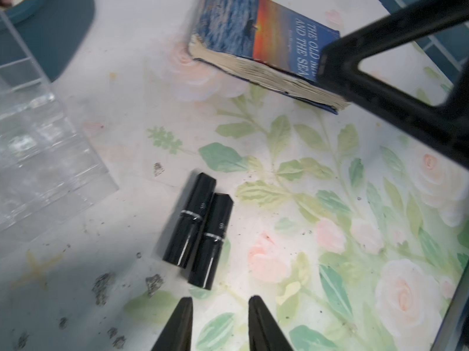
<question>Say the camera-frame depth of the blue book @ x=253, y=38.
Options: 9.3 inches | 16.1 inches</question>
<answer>9.3 inches</answer>
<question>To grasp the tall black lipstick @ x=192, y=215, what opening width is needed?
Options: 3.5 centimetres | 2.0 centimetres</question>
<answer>2.0 centimetres</answer>
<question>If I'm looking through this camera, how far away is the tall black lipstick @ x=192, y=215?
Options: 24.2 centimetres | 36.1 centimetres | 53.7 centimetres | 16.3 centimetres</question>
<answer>16.3 centimetres</answer>
